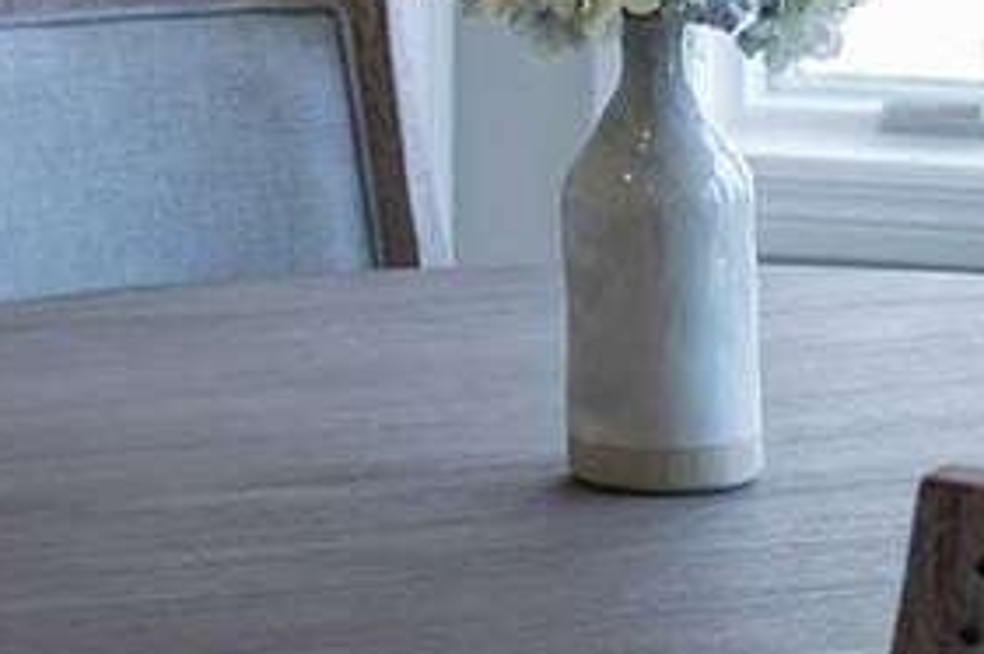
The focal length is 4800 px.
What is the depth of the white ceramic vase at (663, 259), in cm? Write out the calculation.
Edge pixels: (657, 18), (666, 500)
True span ≈ 26.5 cm
Apparent span = √((666 − 657)² + (500 − 18)²) = 482 px
Distance = focal length × true span / apparent span = 4800 × 26.5 / 482 = 263.9 cm
